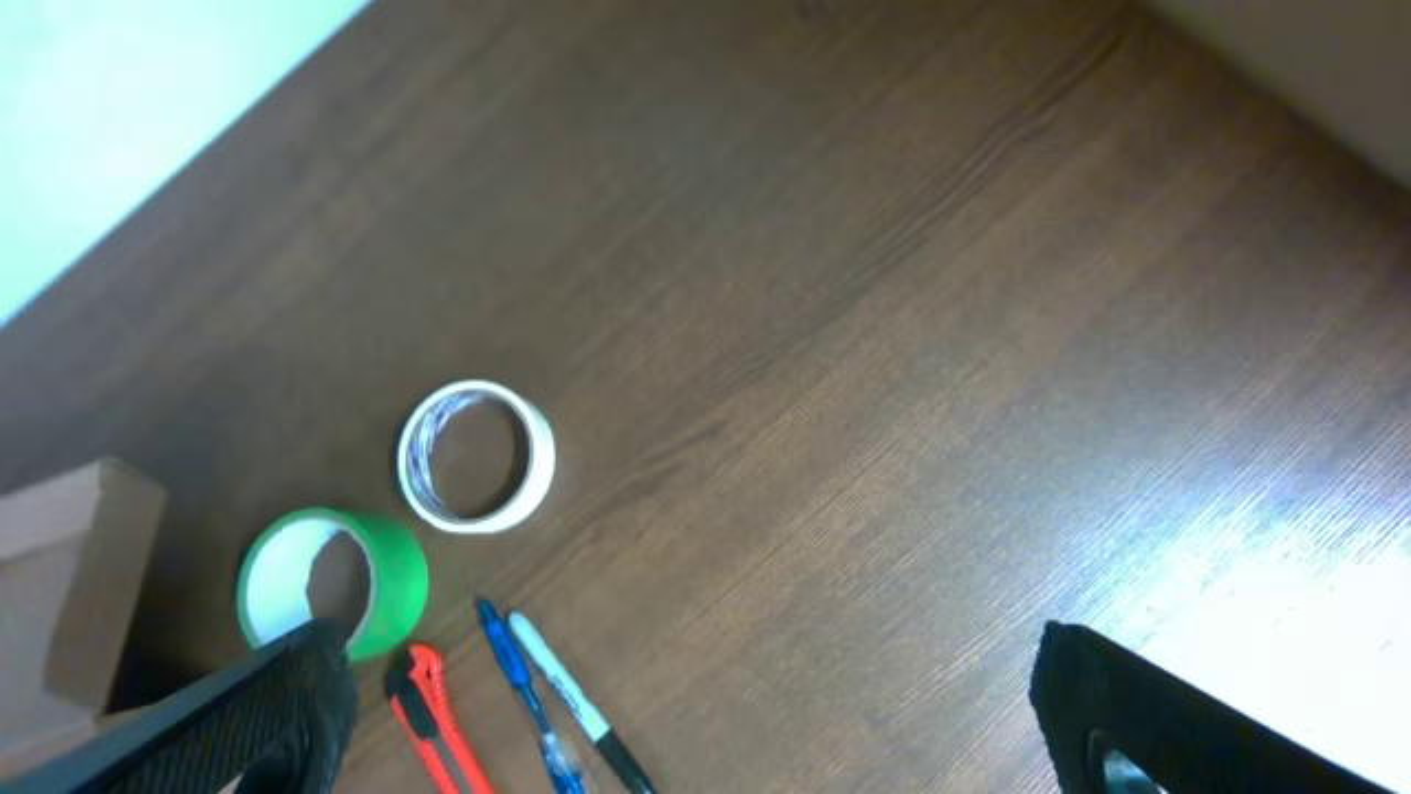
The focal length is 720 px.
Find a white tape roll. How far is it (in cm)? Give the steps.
Position in the image: (468, 393)
Opposite edges: (397, 456), (554, 456)
Size in pixels = 554 - 397 = 157 px
True size ≈ 9.5 cm
Distance from the camera = focal length × true size / size in pixels = 720 × 9.5 / 157 = 43.6 cm
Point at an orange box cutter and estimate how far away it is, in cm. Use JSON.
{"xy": [413, 682], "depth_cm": 41.7}
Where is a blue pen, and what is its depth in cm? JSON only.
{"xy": [508, 658], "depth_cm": 41.3}
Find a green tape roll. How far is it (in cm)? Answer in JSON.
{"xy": [272, 598], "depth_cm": 41.5}
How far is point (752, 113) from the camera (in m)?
0.473
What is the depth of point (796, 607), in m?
0.405
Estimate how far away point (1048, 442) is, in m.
0.405
